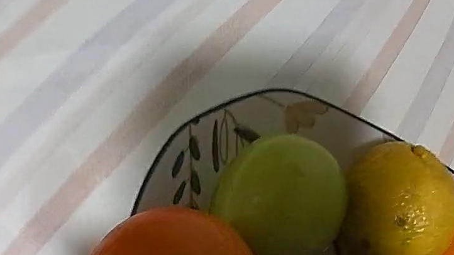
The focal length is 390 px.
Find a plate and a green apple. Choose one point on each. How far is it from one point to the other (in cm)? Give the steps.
Plate: at (205, 127), depth ≈ 16.7 cm
Green apple: at (278, 200), depth ≈ 13.6 cm
Gap across the image ≈ 3.9 cm
Depth gap = 16.7 - 13.6 = 3.1 cm
Total distance = sqrt(gap across the image^2 + depth gap^2) = sqrt(3.9^2 + 3.1^2) = 5.0 cm
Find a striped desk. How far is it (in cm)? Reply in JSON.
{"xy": [18, 84], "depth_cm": 18.3}
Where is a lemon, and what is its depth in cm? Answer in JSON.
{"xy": [400, 206], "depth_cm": 14.0}
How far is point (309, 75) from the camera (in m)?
0.21
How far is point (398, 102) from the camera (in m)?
0.22
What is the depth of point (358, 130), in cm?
18.0
